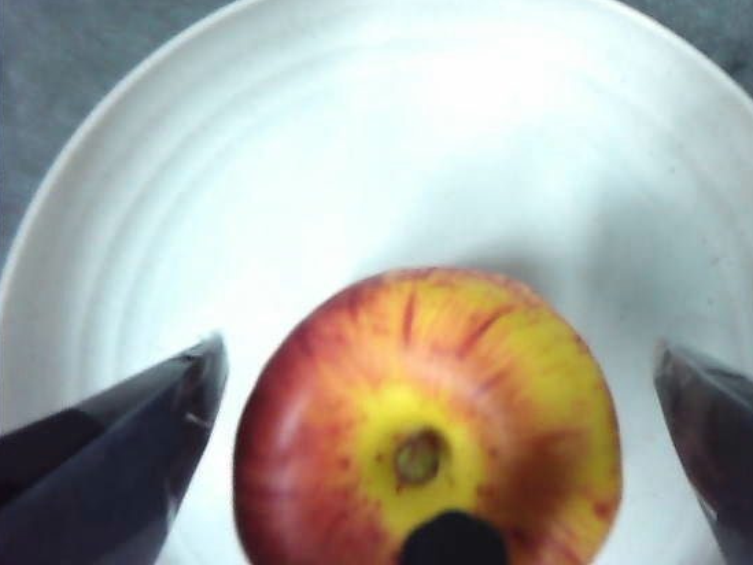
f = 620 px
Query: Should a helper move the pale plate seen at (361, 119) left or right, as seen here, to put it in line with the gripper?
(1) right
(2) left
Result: (1)
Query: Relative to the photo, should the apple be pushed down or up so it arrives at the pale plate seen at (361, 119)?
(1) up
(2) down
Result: (1)
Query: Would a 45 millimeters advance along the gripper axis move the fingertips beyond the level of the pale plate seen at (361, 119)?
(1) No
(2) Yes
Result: (1)
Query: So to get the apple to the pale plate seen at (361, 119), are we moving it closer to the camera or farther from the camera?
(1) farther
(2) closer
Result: (1)
